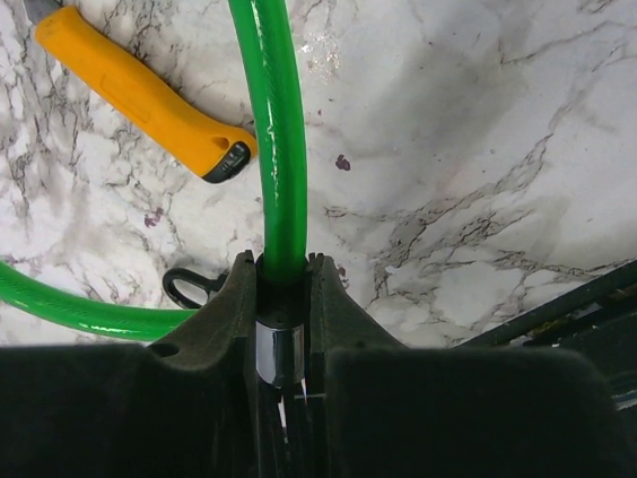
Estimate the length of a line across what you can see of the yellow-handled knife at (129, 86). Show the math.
Real span ≈ 14.1 cm
Endpoints: (27, 12), (242, 167)
Span in pixels = √((242 - 27)² + (167 - 12)²) = 265 px
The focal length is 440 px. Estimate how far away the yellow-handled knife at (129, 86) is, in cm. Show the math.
Depth = focal length × real span / span in pixels = 440 × 14.1 / 265 = 23.4 cm
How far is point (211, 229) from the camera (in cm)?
29.4
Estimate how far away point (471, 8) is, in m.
0.174
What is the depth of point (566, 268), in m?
0.232
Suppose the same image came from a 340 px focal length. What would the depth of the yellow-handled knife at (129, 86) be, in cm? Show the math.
Depth = focal length × real span / span in pixels = 340 × 14.1 / 265 = 18.1 cm
